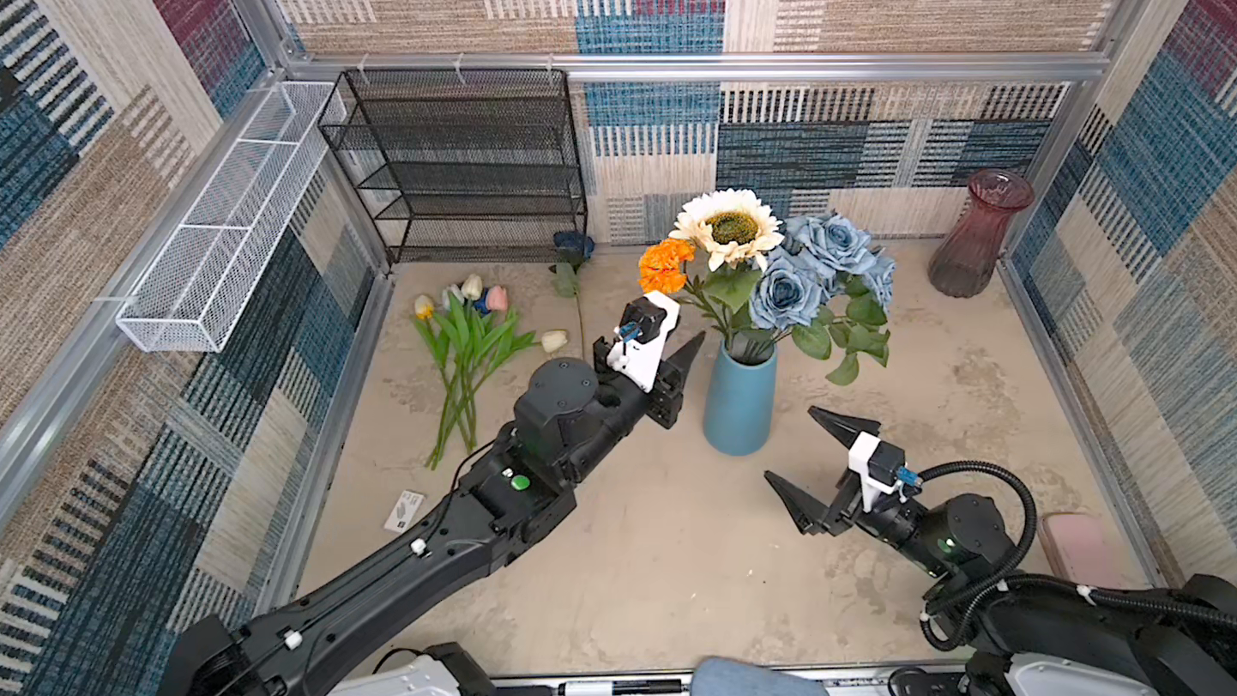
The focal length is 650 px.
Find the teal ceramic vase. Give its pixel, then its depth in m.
(740, 401), 0.843 m
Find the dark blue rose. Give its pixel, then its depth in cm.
(576, 242), 117.4 cm
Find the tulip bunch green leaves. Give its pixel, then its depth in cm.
(477, 329), 107.3 cm
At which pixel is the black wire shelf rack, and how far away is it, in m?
(451, 165), 1.130 m
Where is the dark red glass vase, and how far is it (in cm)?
(963, 257), 110.5 cm
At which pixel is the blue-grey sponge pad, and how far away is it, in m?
(724, 690), 0.740 m
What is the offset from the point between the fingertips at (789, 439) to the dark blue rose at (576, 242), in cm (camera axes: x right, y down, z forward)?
-30.6, -27.1, 43.0
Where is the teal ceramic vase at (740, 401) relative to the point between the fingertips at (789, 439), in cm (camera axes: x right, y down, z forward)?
-4.5, -3.1, 9.9
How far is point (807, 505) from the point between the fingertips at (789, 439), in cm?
8.3
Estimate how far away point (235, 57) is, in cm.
87.1
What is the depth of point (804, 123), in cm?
109.0
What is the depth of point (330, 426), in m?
1.04
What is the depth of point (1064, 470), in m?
0.96
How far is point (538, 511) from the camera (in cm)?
54.6
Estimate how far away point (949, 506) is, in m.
0.62
